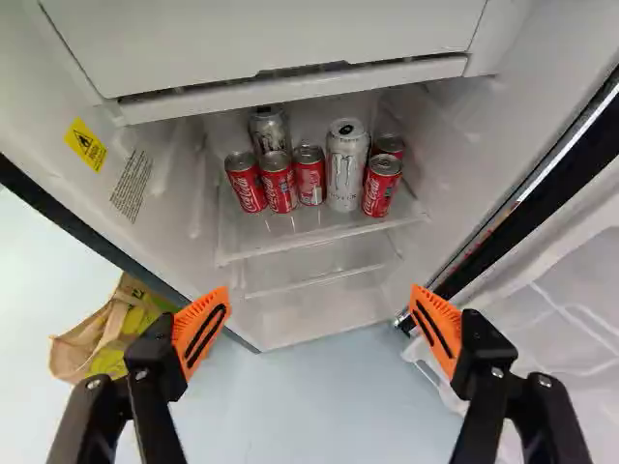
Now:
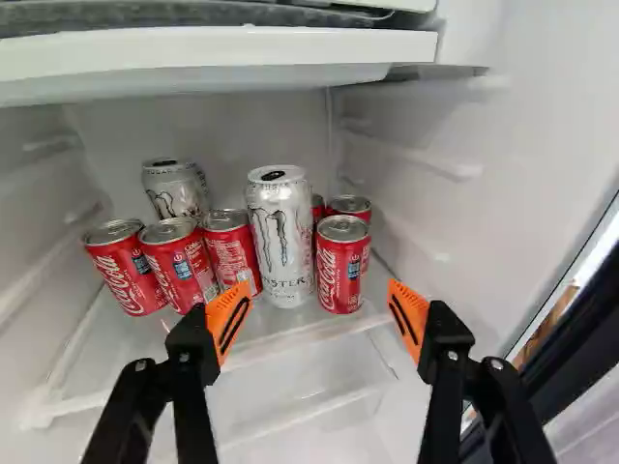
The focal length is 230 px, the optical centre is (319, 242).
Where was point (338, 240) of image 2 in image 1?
[382, 174]
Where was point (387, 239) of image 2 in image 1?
[412, 168]
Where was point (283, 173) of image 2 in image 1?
[352, 128]
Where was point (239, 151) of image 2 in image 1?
hidden
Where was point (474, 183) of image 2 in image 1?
[472, 146]
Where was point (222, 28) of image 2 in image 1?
[351, 76]
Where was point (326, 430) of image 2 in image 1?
[349, 289]
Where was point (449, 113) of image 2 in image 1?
[470, 94]
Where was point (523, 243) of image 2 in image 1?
[486, 186]
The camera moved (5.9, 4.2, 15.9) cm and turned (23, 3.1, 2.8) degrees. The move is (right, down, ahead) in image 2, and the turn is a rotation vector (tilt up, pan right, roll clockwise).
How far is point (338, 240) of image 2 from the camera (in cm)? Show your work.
In image 1: (382, 174)
Lens distortion: small
Corrected for the turn = (382, 174) rotated by (-23, -3.1, -2.8) degrees = (366, 266)
Disparity in x = 366 - 338 = 28 px
Pixels from centre = 366 - 319 = 47 px
Depth = (focal length * move right - pixels from centre * move ahead) / disparity = (230 * 5.9 - 47 * 15.9) / 28 = (1357 - 747.3) / 28 = 609.7 / 28 = 21.8 cm
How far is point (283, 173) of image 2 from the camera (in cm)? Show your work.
In image 1: (352, 128)
Lens distortion: small
Corrected for the turn = (352, 128) rotated by (-23, -3.1, -2.8) degrees = (334, 228)
Disparity in y = 228 - 173 = 55 px
Pixels from centre = 228 - 242 = -14 px
Depth = (focal length * move down - pixels from centre * move ahead) / disparity = (230 * 4.2 - (-14) * 15.9) / 55 = (966 - (-222.6)) / 55 = 1188.6 / 55 = 21.6 cm
